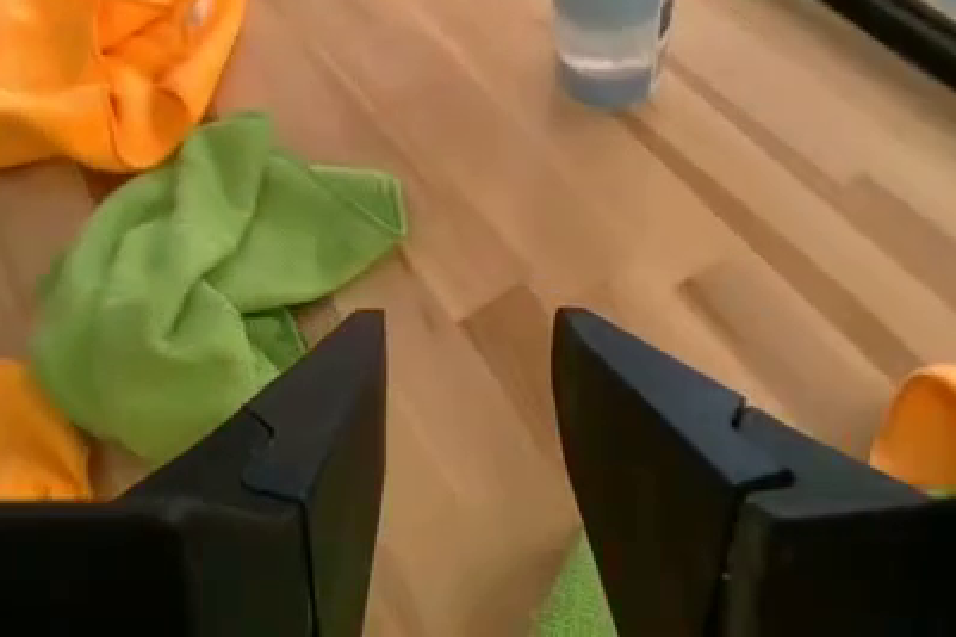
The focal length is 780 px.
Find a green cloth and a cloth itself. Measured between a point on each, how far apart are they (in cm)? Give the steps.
Green cloth: pixel (241, 230), depth ≈ 39.1 cm
Cloth itself: pixel (72, 53), depth ≈ 49.5 cm
Difference in the image plane ≈ 17.2 cm
Depth difference = 49.5 - 39.1 = 10.4 cm
Total distance = sqrt(difference in the image plane^2 + depth difference^2) = sqrt(17.2^2 + 10.4^2) = 20.1 cm
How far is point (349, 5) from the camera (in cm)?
50.2
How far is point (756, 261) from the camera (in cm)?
35.9
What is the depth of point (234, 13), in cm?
50.0
